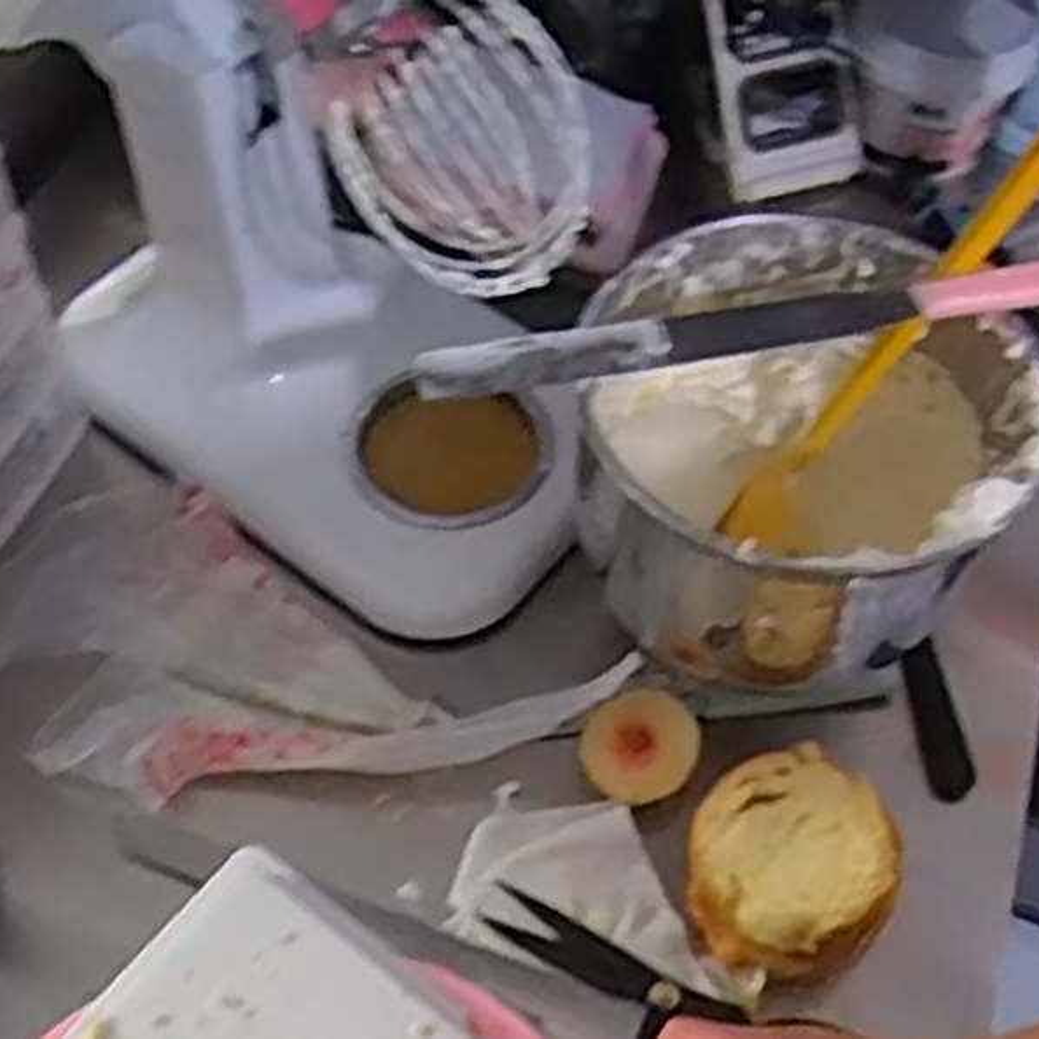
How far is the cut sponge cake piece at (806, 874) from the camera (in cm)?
66.5
